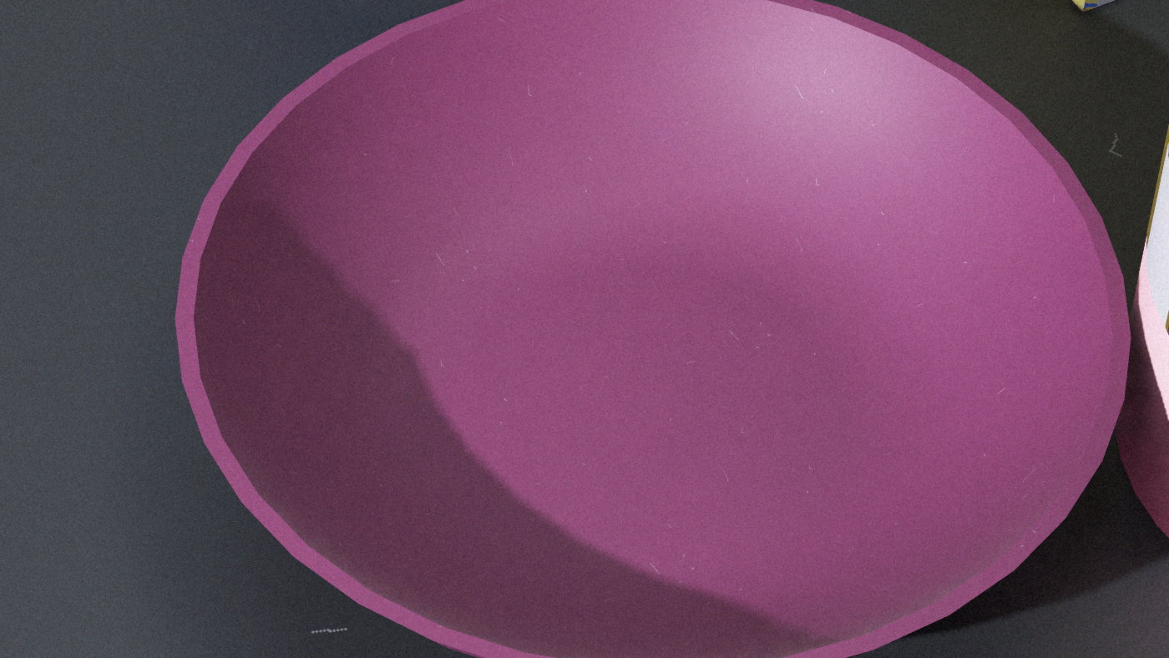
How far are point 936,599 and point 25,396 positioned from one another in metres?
0.166

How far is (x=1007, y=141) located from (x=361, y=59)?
11.3 centimetres

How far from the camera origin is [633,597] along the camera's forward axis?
0.553m

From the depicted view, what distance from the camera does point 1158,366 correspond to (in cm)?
55.2

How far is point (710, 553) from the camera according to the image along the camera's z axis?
0.559 metres

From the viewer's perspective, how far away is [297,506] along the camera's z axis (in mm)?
541

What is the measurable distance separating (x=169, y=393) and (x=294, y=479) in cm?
4.6

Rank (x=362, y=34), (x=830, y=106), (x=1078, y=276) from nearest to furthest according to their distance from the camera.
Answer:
(x=1078, y=276) → (x=830, y=106) → (x=362, y=34)

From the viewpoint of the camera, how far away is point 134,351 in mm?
592

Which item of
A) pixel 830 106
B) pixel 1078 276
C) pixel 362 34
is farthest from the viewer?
pixel 362 34

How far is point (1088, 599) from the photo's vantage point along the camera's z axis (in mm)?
559

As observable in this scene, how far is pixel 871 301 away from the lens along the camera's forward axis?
0.594 m

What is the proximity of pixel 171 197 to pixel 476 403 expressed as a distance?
0.252 ft

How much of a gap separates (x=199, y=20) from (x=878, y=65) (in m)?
0.135

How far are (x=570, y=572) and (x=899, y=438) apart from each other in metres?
0.063

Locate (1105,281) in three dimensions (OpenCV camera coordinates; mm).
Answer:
(86, -8, 562)

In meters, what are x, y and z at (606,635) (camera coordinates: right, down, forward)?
(0.004, 0.049, 0.542)

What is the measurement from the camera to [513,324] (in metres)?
0.592

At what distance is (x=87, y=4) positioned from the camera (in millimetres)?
650

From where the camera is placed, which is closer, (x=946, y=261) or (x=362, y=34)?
(x=946, y=261)

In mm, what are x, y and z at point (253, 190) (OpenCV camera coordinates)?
(-56, -24, 577)

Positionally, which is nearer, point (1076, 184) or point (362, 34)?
point (1076, 184)

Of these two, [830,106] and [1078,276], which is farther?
[830,106]
